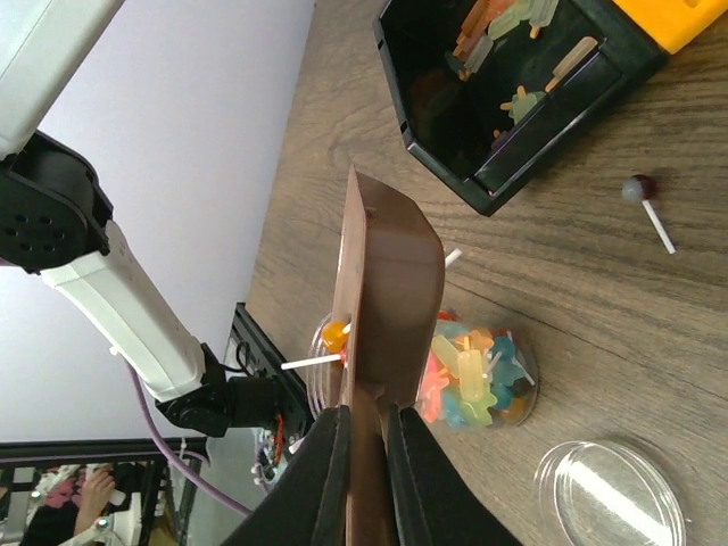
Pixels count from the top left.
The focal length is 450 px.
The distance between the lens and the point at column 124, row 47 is 66.6 centimeters.
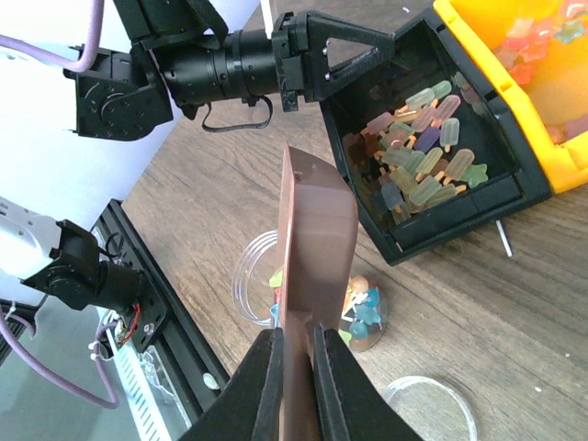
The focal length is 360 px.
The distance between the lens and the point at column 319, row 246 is 11.4 centimeters.
